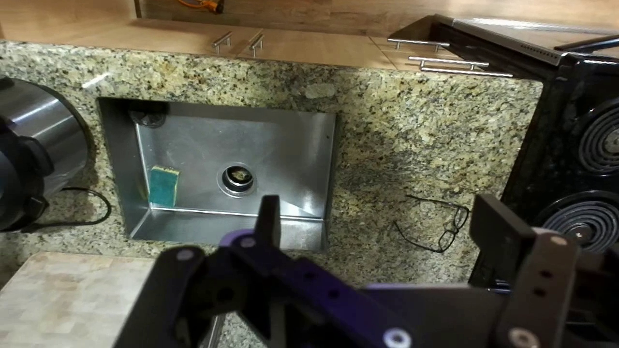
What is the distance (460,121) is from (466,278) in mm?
453

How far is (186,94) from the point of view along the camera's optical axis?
0.73 metres

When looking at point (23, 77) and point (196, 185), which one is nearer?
point (23, 77)

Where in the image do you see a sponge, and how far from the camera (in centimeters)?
(163, 187), 100.6 centimeters

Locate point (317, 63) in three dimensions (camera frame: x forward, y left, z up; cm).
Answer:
(71.3, -1.2, 22.4)

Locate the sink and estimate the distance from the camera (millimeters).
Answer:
[203, 140], 945 millimeters

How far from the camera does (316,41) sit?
3.446 ft

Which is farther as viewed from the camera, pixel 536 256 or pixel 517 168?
pixel 517 168

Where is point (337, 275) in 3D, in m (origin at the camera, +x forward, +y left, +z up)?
(0.954, -0.068, -0.271)

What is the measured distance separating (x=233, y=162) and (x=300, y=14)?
0.79m

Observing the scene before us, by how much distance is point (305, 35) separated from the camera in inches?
46.97

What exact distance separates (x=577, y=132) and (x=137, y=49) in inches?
34.47

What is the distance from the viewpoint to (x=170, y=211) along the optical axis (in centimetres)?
103.0

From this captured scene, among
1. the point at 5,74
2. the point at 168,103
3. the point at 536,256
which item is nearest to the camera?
the point at 536,256

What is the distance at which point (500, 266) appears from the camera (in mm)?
138

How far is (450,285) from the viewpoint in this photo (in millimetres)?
963

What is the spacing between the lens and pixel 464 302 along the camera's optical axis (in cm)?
9.2

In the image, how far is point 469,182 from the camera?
0.81 m

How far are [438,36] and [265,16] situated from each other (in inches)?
27.23
